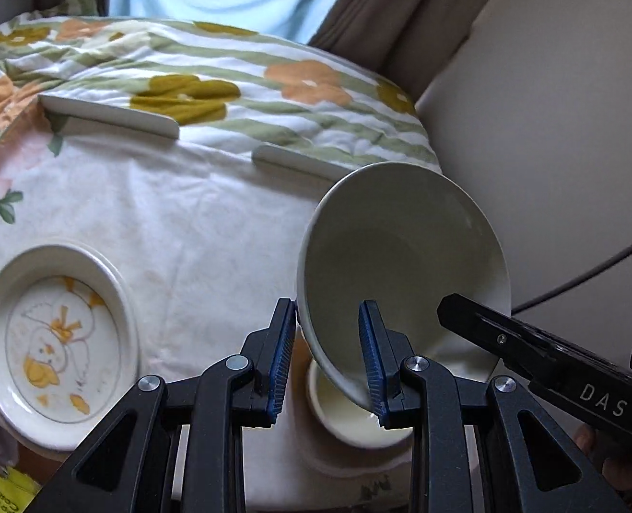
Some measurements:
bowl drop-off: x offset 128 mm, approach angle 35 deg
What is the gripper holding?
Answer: The gripper is holding a pale bowl by its rim.
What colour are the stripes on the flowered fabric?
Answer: The stripes are green and white.
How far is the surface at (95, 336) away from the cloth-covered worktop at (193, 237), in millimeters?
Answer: roughly 155 millimeters
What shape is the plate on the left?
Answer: Round
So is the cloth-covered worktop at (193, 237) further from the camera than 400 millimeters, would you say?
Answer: no
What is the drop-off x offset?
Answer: The drop-off x offset is 128 mm.
